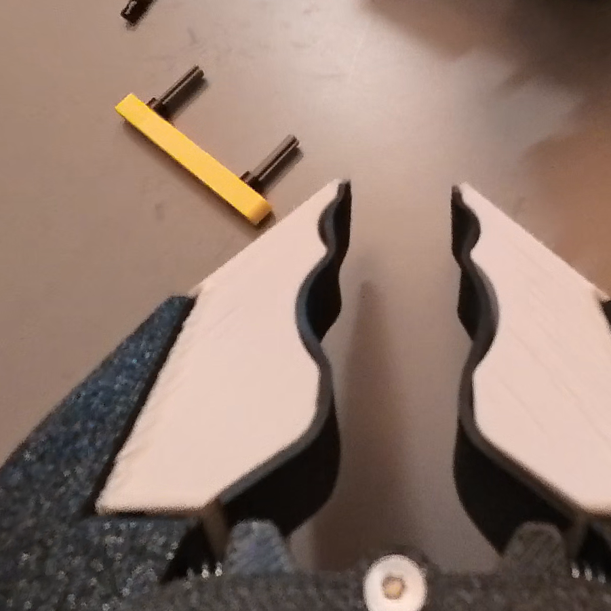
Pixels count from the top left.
closer to camera: the spot at x=259, y=293 or the spot at x=409, y=219?

The spot at x=259, y=293

Please report the distance between the lens and the spot at x=563, y=524.

6.3 cm

Let me know the depth of the spot at x=558, y=601.

5.1 cm

